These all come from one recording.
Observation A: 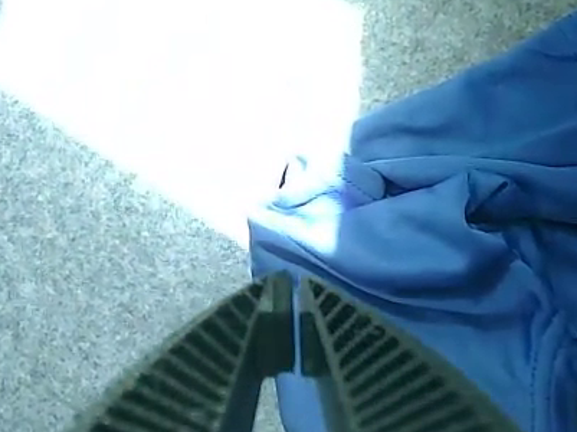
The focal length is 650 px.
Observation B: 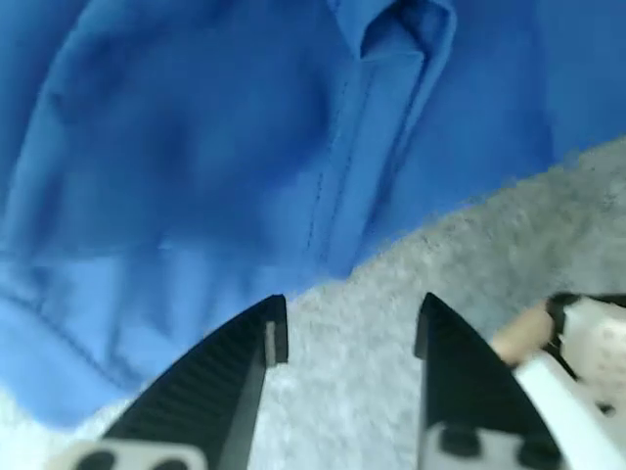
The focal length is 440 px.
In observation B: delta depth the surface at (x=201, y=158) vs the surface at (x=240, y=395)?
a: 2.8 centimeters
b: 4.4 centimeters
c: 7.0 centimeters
b
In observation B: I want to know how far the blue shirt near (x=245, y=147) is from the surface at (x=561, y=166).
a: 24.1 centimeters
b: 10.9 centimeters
b
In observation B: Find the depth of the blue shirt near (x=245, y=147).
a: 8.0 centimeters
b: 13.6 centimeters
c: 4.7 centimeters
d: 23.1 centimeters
b
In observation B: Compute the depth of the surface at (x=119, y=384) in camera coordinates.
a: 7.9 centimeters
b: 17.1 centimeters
b
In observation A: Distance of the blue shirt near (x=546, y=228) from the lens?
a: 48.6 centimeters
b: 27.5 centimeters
b
